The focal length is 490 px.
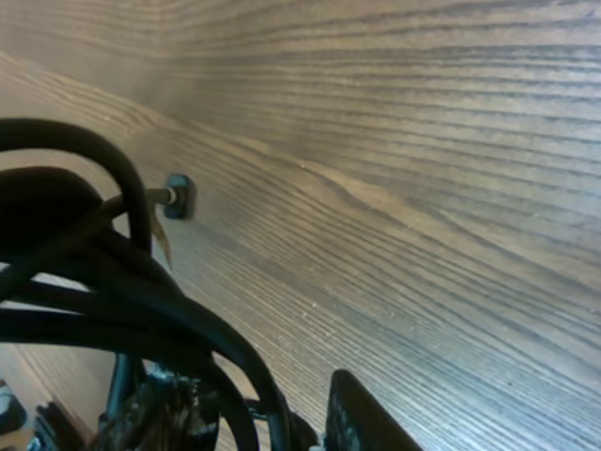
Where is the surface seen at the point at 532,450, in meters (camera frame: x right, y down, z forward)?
(0.110, 0.107, 0.241)

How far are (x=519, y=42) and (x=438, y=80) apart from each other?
4.0 cm

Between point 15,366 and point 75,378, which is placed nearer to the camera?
point 75,378

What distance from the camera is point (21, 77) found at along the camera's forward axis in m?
0.55

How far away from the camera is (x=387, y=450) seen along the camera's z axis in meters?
0.07

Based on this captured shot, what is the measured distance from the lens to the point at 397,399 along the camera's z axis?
0.922ft

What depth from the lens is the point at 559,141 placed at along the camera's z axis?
22.4 centimetres

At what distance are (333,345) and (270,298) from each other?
0.182 feet

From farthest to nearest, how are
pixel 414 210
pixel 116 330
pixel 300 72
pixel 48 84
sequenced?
1. pixel 48 84
2. pixel 300 72
3. pixel 414 210
4. pixel 116 330

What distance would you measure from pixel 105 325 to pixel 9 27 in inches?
24.78

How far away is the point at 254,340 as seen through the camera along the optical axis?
1.138 ft

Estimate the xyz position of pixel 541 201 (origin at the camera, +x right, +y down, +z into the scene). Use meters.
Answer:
(0.110, -0.011, 0.230)

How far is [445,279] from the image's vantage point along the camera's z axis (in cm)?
26.0

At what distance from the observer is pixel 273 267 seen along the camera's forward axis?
331 millimetres

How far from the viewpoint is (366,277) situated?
0.29 metres

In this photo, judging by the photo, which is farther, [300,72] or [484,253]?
[300,72]

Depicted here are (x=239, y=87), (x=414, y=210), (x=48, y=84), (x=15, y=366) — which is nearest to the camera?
(x=414, y=210)

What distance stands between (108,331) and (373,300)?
20.8 centimetres

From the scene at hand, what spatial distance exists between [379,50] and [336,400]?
22.8 cm

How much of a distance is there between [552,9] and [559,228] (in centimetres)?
9.7

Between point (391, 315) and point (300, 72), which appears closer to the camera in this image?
point (391, 315)

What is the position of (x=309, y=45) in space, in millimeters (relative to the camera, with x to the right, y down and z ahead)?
(5, -112, 300)

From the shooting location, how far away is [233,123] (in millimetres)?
344
